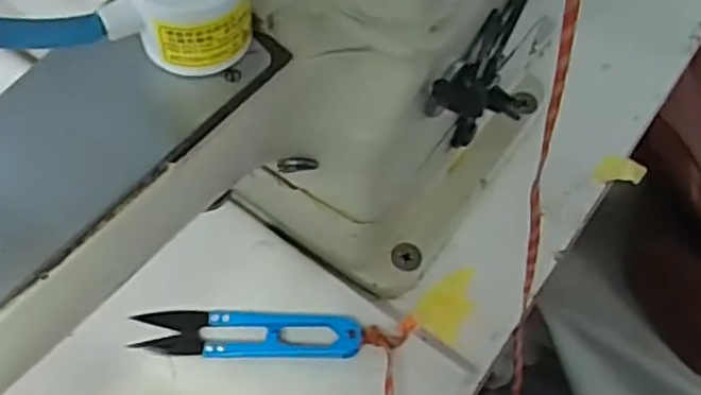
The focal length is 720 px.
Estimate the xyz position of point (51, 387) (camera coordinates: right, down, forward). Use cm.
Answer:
(-13.1, 8.3, 31.3)

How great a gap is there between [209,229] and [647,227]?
14.50 inches

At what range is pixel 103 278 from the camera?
0.739 feet

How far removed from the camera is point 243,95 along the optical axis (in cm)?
22.9

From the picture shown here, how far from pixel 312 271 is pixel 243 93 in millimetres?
133

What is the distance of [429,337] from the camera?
1.161 ft

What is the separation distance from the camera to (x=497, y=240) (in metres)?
0.371

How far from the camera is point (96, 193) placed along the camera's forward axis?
0.686ft

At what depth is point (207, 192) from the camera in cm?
24.7

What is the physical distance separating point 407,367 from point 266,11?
168 millimetres

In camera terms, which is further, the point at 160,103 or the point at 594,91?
the point at 594,91

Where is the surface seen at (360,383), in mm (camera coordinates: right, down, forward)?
(4, 83, 319)

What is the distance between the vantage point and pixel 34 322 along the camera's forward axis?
20.5 cm

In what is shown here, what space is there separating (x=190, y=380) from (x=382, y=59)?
0.555 feet

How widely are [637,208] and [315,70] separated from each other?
40.3 centimetres

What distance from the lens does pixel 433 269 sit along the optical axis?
14.62 inches

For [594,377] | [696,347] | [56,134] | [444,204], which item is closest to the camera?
[56,134]

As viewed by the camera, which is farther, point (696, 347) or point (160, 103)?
point (696, 347)

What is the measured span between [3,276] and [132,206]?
0.130 ft

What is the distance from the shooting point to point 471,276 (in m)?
0.365

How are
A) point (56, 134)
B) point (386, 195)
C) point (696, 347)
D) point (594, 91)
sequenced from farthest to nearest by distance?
1. point (696, 347)
2. point (594, 91)
3. point (386, 195)
4. point (56, 134)

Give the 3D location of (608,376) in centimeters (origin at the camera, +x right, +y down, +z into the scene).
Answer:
(21.7, 15.1, 60.4)

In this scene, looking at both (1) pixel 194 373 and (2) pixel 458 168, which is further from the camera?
(2) pixel 458 168
